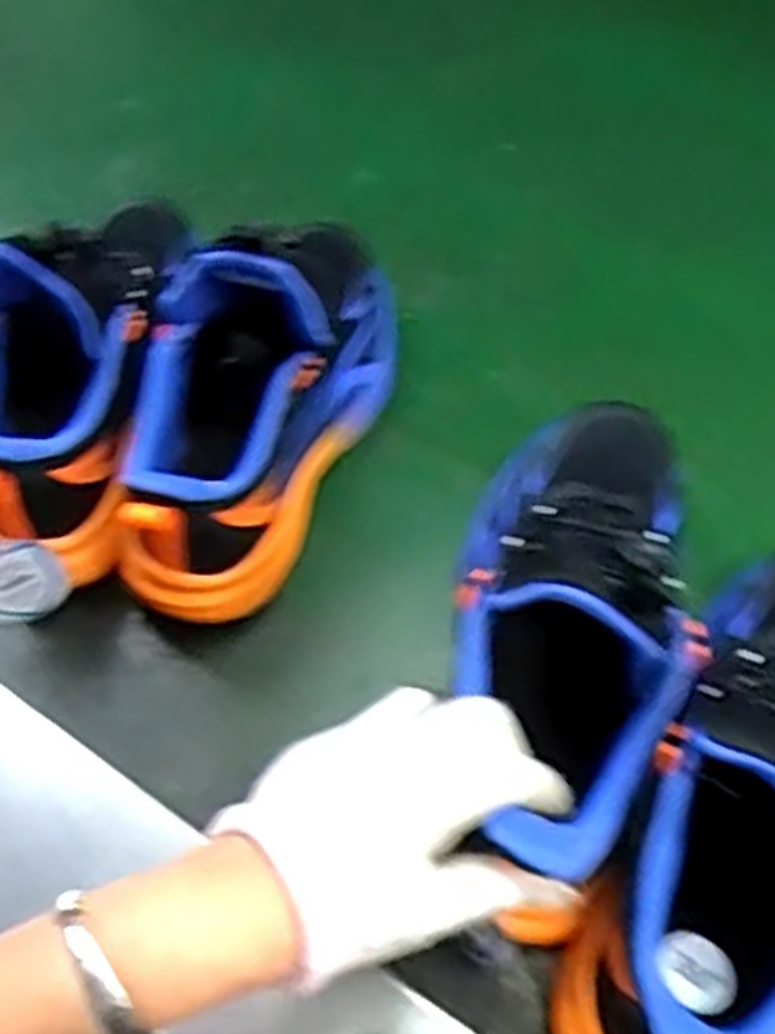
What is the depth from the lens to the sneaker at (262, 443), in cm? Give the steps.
Edges: (299, 227), (216, 625)
Physical span parallel to the image plane ≈ 19.7 cm
Apparent span = √((299 - 216)² + (625 - 227)²) = 407 px
Focal length ≈ 1010 px
Distance = focal length × physical span / apparent span = 1010 × 19.7 / 407 = 48.9 cm
